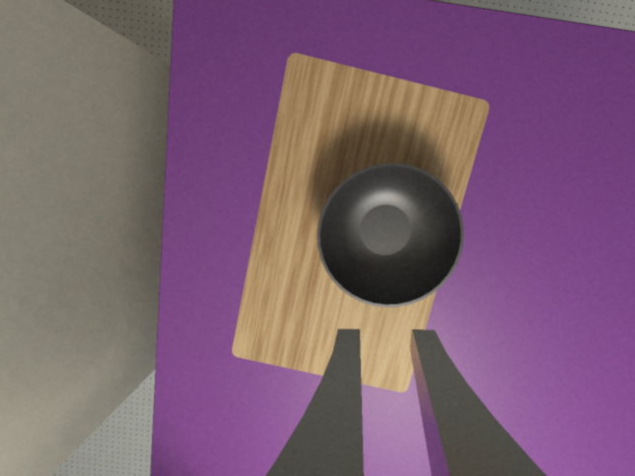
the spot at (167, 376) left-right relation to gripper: left
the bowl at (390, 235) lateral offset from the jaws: 33 millimetres to the right
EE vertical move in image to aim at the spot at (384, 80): up
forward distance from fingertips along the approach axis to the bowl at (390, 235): 288 millimetres
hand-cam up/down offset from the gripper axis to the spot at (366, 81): 55 millimetres up
